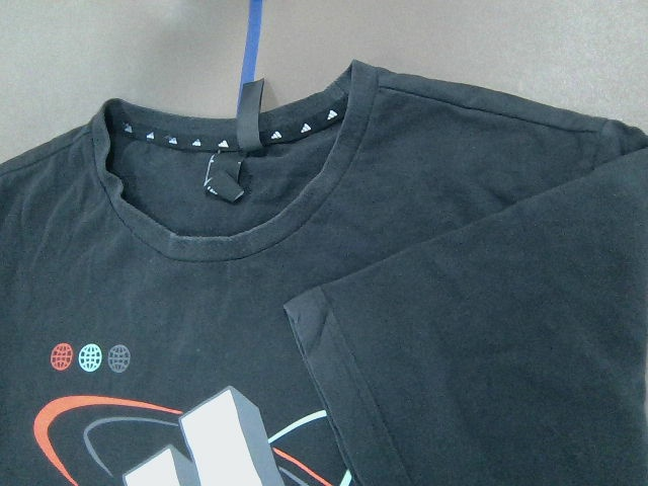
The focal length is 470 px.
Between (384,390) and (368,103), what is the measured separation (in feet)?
0.546

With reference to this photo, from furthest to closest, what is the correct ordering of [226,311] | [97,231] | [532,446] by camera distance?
[97,231] → [226,311] → [532,446]

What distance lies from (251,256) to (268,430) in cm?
10.1

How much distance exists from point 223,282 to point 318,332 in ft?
0.227

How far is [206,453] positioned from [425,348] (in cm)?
14.0

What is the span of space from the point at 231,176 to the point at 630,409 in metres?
0.250

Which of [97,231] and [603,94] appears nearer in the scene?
[603,94]

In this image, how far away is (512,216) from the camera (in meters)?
0.252

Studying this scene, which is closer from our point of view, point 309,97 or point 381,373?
point 381,373

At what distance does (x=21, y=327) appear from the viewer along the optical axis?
0.324 m

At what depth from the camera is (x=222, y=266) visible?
292 mm

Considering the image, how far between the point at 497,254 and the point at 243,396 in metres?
0.164

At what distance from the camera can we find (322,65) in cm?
31.1

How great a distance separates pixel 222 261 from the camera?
0.960ft

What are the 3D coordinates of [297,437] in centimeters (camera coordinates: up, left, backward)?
(-10.8, 1.5, -25.8)

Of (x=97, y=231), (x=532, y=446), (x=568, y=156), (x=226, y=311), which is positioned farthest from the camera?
(x=97, y=231)

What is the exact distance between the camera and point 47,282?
328mm

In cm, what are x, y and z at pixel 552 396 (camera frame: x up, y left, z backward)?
(-7.5, -11.0, -22.7)

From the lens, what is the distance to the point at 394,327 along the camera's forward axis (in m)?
0.254

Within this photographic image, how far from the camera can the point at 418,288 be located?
256mm

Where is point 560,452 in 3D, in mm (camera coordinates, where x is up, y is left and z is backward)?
(-99, -111, -220)

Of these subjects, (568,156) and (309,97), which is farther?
(309,97)

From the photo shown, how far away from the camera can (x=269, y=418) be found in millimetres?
264
